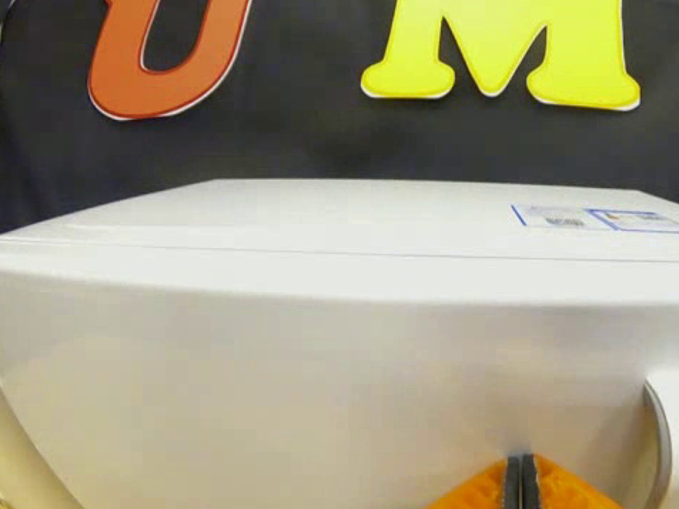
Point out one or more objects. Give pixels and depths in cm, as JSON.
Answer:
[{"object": "white microwave", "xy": [358, 372], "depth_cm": 12.1}]

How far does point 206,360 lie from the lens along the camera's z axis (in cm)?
13.3

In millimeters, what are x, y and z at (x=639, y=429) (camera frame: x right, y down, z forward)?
(86, 63, 107)

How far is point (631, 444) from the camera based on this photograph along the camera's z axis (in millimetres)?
109

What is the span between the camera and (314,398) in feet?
0.417

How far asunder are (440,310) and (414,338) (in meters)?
0.011

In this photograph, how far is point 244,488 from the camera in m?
0.149

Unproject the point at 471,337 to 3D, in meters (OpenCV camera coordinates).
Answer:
(0.033, 0.024, 0.110)

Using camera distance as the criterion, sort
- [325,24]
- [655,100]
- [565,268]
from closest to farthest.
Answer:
[565,268], [655,100], [325,24]

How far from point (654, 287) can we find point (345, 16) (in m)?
0.530

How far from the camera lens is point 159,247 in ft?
0.470

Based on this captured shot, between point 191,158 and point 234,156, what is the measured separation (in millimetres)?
65

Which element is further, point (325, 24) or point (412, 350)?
point (325, 24)

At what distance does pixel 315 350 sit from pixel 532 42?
0.498 metres

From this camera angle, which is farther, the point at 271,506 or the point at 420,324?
the point at 271,506

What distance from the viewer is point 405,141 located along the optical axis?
1.651 ft

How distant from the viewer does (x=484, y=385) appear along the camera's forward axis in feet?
0.372

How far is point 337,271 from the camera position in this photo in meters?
0.121
